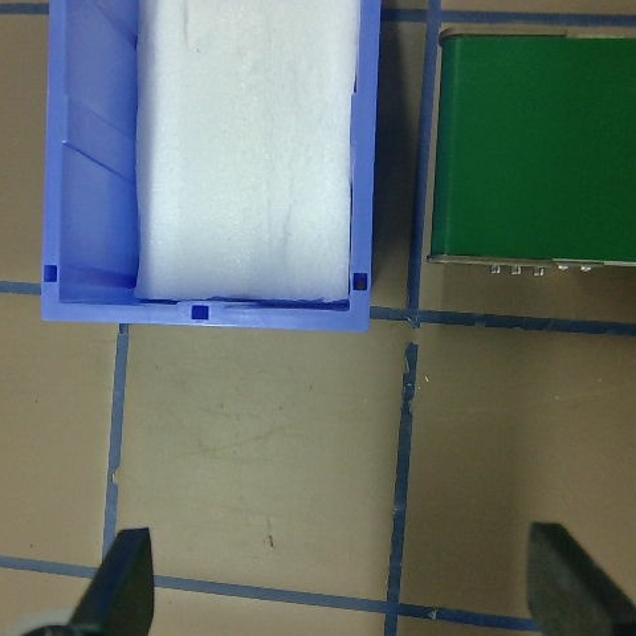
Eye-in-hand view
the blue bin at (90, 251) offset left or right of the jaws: 14.8 cm left
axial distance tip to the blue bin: 26.5 cm
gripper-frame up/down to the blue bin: 7.5 cm up
